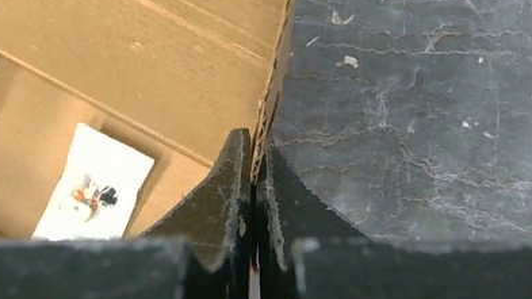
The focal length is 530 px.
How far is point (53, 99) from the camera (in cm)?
30.5
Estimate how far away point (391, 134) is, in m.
0.261
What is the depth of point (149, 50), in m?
0.183
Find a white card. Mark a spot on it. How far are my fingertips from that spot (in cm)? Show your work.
Where the fingertips would meet: pixel (252, 145), depth ≈ 14.9 cm
White card: pixel (92, 202), depth ≈ 28.9 cm
Forward = object depth - fingertip depth = 28.9 - 14.9 = 14.0 cm
Right of the fingertips ≈ -8.9 cm
Down from the fingertips ≈ 4.8 cm
Straight-line distance = √(forward² + right² + down²) = √(14.0² + (-8.9)² + 4.8²) = 17.3 cm
